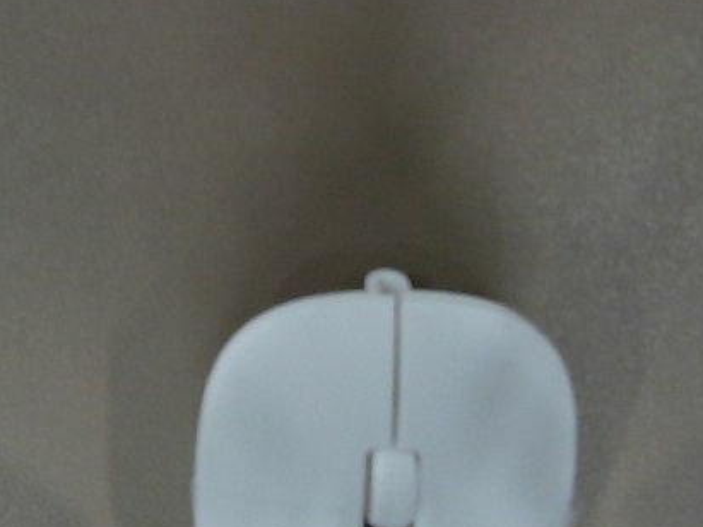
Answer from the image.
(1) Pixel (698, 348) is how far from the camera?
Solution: It's about 5 in away.
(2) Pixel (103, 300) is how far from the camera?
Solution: It's about 5 in away.
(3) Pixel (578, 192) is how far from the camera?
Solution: It's about 5 in away.
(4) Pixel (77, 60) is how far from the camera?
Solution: It's about 4 in away.
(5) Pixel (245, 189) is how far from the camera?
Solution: It's about 4 in away.
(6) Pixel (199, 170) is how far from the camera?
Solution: It's about 4 in away.
